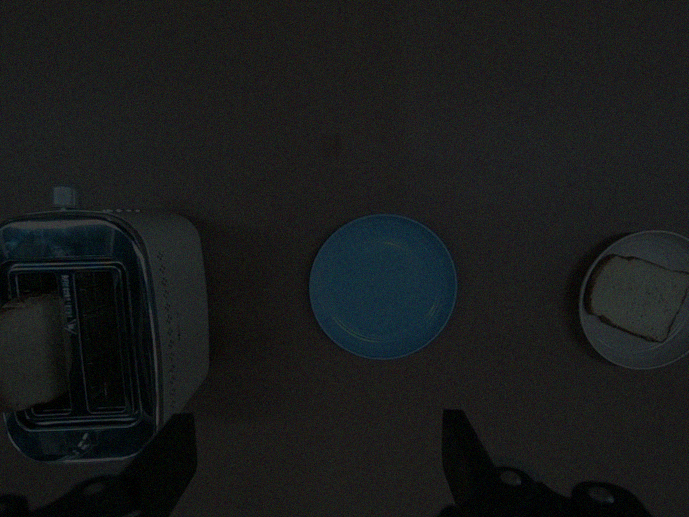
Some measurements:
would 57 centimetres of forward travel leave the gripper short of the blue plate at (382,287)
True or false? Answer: false
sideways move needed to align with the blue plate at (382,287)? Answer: 5.7 centimetres right
